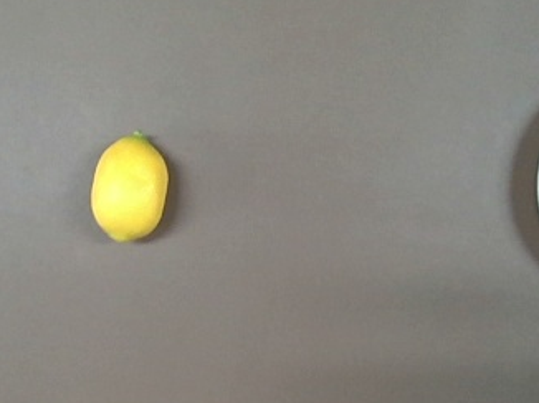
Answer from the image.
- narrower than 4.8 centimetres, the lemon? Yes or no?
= No.
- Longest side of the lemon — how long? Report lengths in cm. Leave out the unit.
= 8.6
